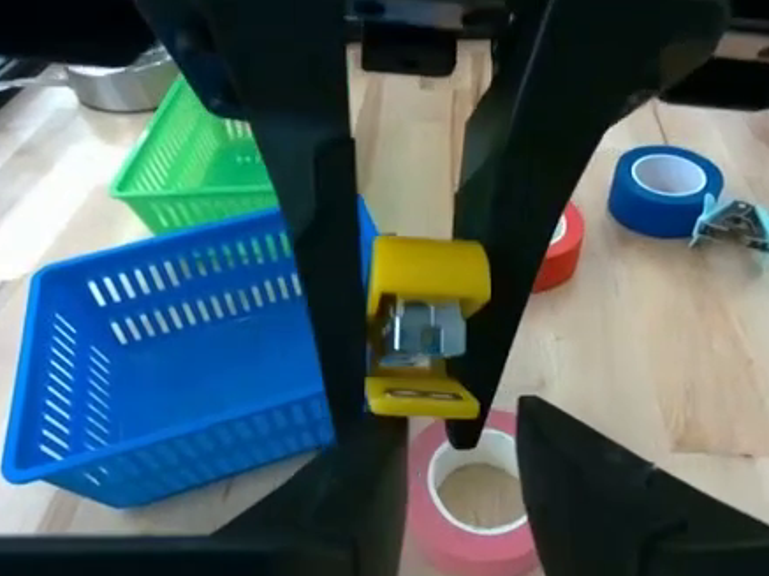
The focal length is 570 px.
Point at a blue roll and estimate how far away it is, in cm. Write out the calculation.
Location: (666, 175)
Opposite edges: (615, 175), (702, 204)
Apparent span = sqrt((702 - 615)^2 + (204 - 175)^2) = 92 px
Physical span: about 5.1 cm
Depth = focal length * physical span / apparent span = 570 * 5.1 / 92 = 31.6 cm
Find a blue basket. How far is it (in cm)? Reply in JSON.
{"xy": [169, 390], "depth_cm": 27.6}
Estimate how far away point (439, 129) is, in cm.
44.0
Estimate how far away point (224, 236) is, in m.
0.274
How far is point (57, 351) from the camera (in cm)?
24.3
